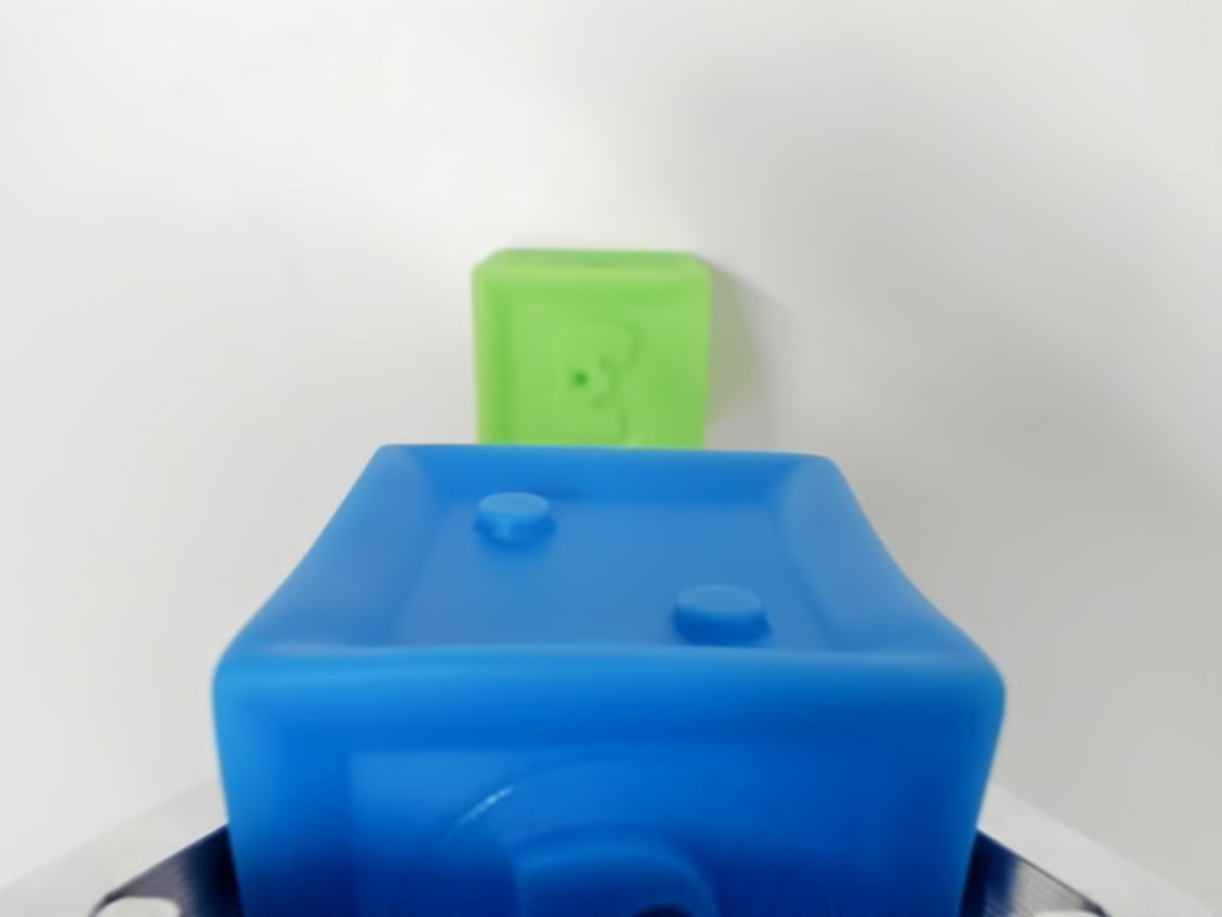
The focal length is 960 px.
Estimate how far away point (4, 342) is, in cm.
27.2
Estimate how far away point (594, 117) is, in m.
0.256
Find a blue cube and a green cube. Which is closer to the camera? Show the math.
Blue cube: pixel (554, 682), depth ≈ 6.8 cm
Green cube: pixel (592, 339), depth ≈ 22.5 cm
Depths: 6.8 < 22.5
Answer: blue cube
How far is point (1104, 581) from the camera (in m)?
0.292
